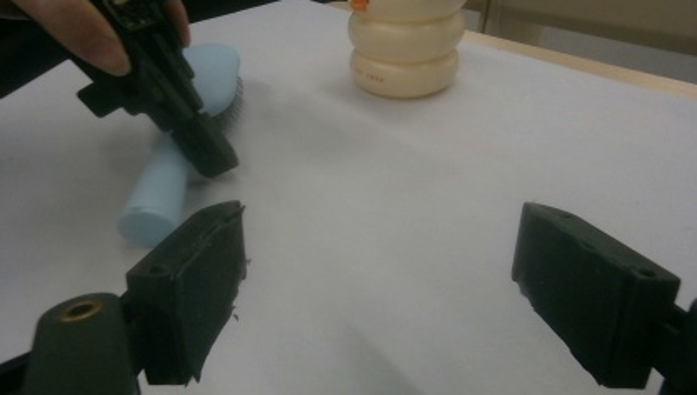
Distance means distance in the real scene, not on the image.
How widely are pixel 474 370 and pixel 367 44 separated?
25.8cm

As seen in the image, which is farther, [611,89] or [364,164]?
[611,89]

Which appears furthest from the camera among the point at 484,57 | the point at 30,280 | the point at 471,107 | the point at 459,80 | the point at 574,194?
the point at 484,57

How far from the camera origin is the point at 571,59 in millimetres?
452

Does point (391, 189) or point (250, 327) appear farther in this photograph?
point (391, 189)

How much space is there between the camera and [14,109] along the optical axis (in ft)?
1.10

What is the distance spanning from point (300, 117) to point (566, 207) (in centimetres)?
20.9

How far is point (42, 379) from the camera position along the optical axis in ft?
0.15

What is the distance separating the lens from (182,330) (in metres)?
0.06

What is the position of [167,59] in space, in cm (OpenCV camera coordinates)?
(-10.7, -8.2, 21.3)

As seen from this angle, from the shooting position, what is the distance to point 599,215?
8.43 inches

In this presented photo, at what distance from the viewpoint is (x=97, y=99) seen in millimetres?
198

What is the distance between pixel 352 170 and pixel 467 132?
0.10 meters

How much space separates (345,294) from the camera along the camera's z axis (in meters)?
0.18

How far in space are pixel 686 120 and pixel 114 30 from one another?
0.40 m

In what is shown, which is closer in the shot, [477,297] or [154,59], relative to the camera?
[477,297]

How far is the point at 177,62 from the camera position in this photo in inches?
8.70

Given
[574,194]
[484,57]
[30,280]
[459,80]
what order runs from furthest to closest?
1. [484,57]
2. [459,80]
3. [574,194]
4. [30,280]

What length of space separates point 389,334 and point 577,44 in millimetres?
1825

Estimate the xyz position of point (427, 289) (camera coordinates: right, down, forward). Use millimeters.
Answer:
(39, 46, 180)

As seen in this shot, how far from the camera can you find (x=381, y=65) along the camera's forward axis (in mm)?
310

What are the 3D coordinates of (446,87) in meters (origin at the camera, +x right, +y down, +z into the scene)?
(0.092, -0.104, 0.343)

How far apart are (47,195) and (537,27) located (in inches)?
74.00
